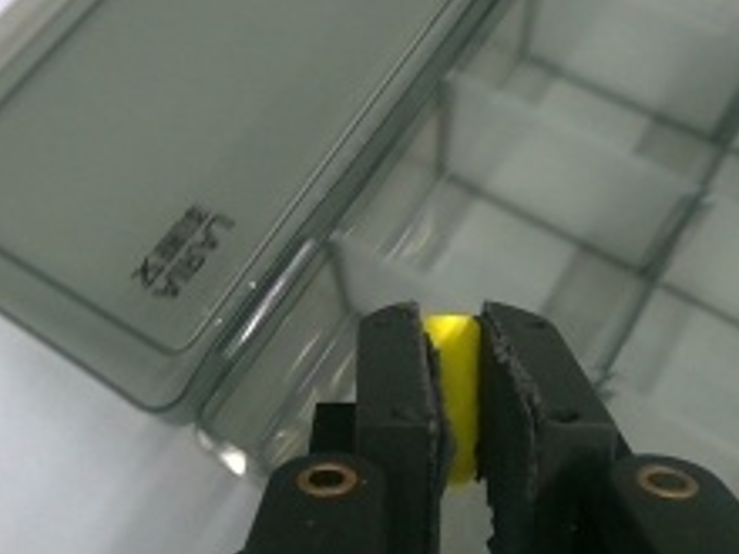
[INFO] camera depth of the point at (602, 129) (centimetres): 21
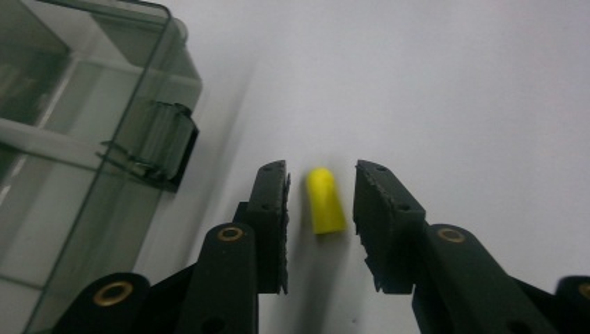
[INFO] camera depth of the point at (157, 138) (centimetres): 9
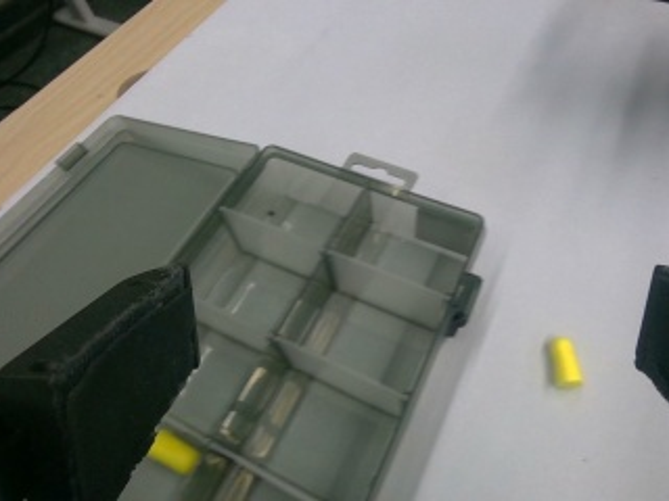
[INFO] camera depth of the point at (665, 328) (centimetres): 8
